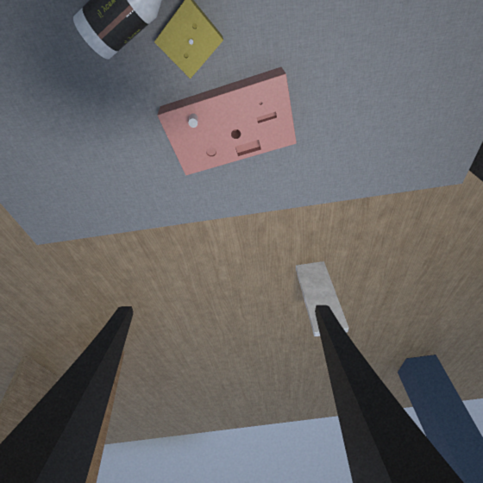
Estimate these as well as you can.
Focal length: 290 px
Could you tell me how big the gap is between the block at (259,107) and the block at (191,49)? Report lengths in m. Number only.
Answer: 0.027
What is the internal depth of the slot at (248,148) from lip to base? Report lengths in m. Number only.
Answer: 0.011
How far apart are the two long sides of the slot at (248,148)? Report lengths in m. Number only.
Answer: 0.017
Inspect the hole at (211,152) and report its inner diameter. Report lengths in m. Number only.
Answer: 0.015
